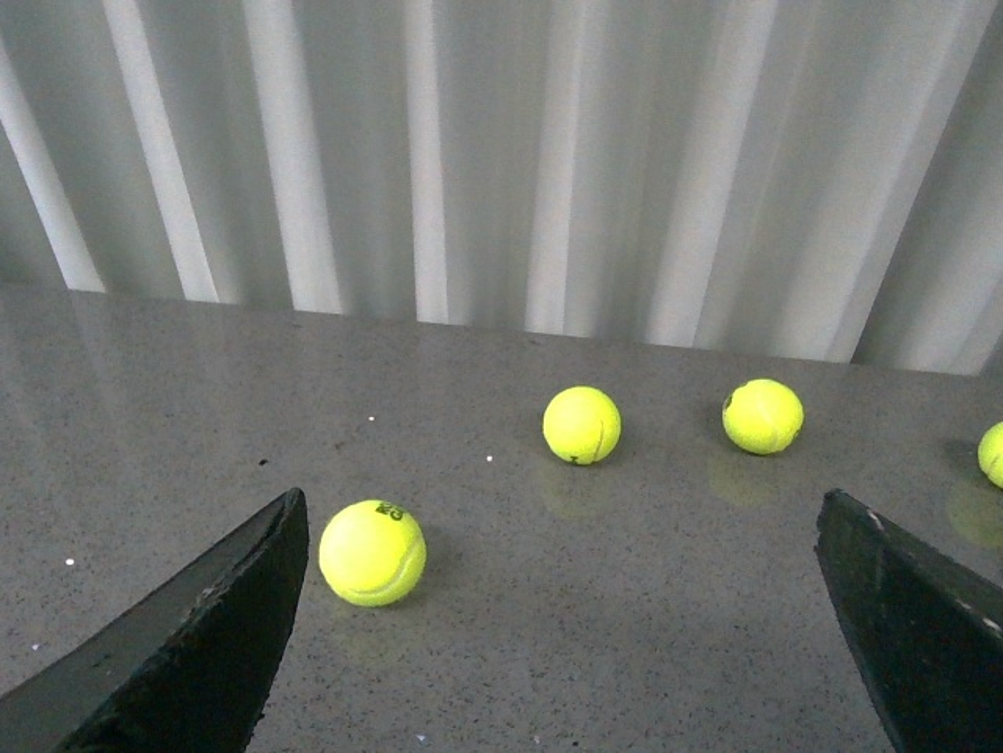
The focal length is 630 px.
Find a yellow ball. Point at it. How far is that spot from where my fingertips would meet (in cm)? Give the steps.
Where the fingertips would meet: at (555, 517), depth ≈ 10.2 cm
Yellow ball: at (370, 542), depth ≈ 37.5 cm
Ahead = object depth - fingertip depth = 37.5 - 10.2 = 27.3 cm
Right of the fingertips ≈ -8.7 cm
Down from the fingertips ≈ 7.2 cm
Distance = √(ahead² + right² + down²) = √(27.3² + (-8.7)² + 7.2²) = 29.5 cm
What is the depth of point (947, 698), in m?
0.075
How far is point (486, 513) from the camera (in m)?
0.486
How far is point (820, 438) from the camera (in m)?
0.601
